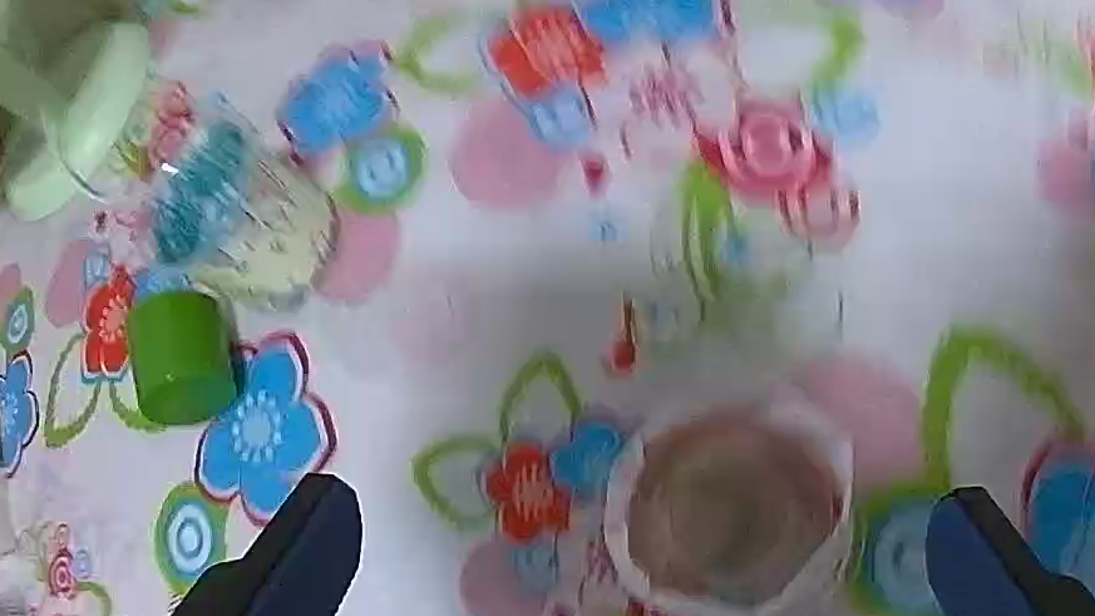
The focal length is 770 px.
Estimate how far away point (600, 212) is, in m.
0.318
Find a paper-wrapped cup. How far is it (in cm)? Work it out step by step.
Pixel: (730, 504)
Opposite edges: (605, 508), (851, 508)
Span in the image = 851 − 605 = 246 px
Real span ≈ 6.4 cm
Depth = focal length × real span ÷ span in the image = 770 × 6.4 ÷ 246 = 20.0 cm
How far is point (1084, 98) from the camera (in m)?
0.282
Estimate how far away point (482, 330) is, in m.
0.310
